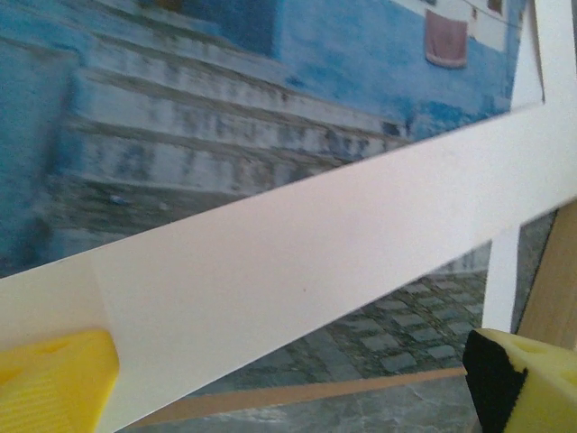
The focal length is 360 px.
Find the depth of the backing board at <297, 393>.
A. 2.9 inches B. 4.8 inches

B

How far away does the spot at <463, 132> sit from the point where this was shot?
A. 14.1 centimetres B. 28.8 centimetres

A

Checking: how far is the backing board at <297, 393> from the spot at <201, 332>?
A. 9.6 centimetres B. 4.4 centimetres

B

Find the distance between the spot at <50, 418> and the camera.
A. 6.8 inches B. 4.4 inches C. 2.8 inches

C

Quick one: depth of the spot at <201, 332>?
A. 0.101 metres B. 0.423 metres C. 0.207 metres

A

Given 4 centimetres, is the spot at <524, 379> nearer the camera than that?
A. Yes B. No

B

